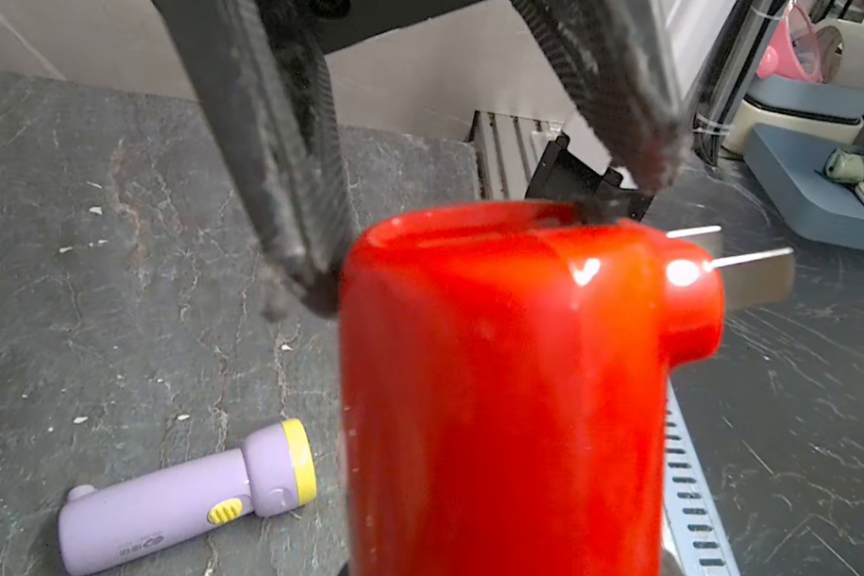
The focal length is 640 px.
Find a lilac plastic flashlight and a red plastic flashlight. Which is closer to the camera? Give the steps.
Lilac plastic flashlight: at (121, 521), depth ≈ 32.0 cm
Red plastic flashlight: at (517, 321), depth ≈ 5.7 cm
Compare the depths: 5.7 < 32.0
Closer to the camera: red plastic flashlight
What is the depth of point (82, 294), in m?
0.45
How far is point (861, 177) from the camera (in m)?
0.81
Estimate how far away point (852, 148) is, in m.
0.84
